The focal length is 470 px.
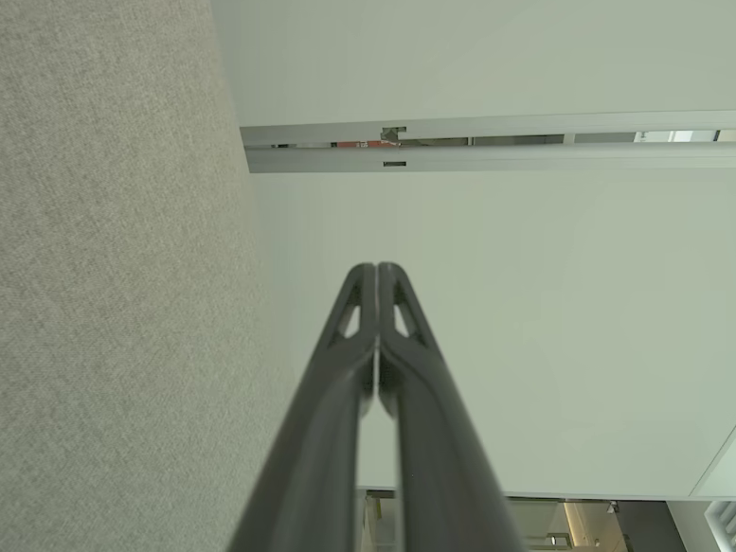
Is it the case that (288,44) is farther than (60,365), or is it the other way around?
(288,44)

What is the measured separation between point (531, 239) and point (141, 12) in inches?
26.86

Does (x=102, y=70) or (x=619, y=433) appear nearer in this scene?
(x=102, y=70)

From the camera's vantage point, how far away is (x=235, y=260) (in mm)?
365

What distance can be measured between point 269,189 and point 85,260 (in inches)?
22.30

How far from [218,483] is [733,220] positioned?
2.807ft

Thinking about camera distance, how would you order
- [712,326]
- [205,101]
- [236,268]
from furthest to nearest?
[712,326] > [236,268] > [205,101]

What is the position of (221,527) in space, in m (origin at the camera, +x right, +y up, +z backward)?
(-0.105, -0.180, -0.333)

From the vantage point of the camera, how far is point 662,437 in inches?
42.73

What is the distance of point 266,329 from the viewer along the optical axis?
17.30 inches

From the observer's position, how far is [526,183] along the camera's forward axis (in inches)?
28.31

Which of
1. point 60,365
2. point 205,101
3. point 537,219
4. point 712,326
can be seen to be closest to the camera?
point 60,365

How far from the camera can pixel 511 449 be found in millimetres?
1137

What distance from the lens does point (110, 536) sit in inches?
8.51

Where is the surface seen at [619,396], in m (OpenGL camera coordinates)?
(0.547, -0.259, -1.003)

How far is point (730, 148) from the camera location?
679 millimetres

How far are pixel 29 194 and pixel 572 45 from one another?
2.134ft

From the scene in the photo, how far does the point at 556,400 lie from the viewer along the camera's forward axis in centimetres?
102.1

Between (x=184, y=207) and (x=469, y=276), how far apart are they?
0.628 metres

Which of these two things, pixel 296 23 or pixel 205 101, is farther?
pixel 296 23

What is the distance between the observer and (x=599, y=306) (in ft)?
2.816

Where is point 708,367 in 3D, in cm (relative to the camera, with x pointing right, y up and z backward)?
(70.2, -18.9, -94.4)

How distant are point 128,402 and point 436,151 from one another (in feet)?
1.909
